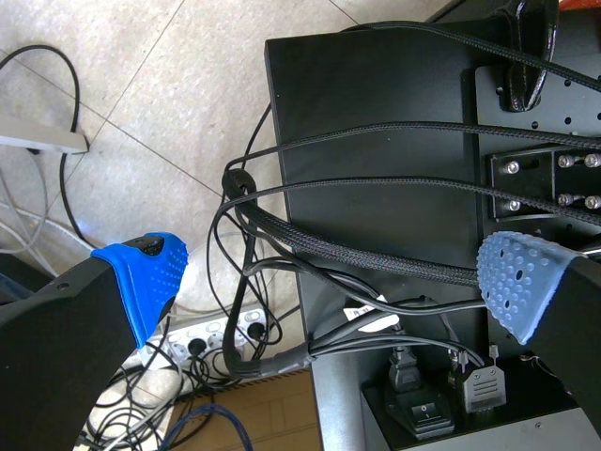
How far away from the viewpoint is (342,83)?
280 millimetres

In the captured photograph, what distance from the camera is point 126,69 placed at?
0.730 m

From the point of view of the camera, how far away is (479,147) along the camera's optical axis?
0.295 m

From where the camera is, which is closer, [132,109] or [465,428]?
[465,428]

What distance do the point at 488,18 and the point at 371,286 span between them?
0.758 feet

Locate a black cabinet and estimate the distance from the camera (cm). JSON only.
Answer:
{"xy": [377, 114], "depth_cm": 28.7}

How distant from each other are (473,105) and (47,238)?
0.832 meters

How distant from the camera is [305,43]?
27.1cm

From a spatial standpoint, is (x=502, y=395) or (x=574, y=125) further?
(x=574, y=125)

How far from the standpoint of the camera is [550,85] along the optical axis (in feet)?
0.956

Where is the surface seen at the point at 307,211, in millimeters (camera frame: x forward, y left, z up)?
(291, -3, 17)

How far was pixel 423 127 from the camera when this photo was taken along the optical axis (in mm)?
207

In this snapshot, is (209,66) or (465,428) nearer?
(465,428)

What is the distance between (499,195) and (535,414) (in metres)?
0.183

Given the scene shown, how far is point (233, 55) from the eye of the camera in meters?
0.750

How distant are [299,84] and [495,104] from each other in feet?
0.513

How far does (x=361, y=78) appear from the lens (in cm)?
28.1

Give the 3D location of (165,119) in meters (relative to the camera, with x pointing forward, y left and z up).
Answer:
(0.754, 0.283, 0.233)

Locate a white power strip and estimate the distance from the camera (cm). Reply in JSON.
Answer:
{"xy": [215, 329], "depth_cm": 79.3}

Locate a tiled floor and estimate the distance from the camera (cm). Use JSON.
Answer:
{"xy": [121, 85], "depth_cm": 73.4}
